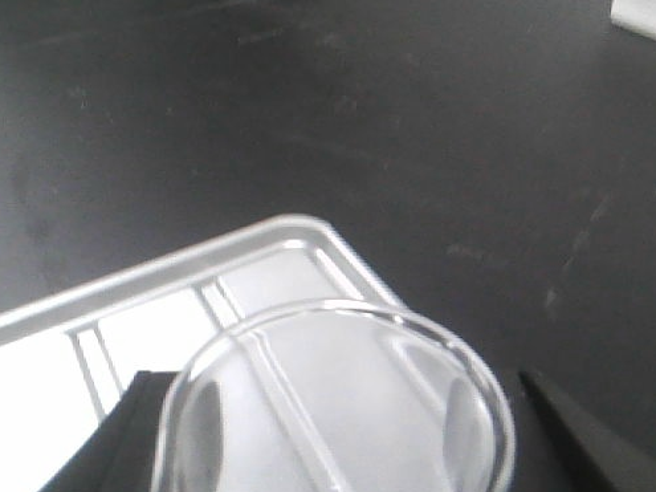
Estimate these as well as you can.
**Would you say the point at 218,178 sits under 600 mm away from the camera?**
Yes.

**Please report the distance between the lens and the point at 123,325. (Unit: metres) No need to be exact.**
The point at 123,325 sits about 0.24 m away.

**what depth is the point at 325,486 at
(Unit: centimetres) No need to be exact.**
Roughly 17 cm from the viewpoint.

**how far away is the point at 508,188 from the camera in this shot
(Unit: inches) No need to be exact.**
Looks like 12 in.

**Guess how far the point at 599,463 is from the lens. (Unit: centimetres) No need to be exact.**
Roughly 8 cm.

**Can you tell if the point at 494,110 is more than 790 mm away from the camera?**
No.

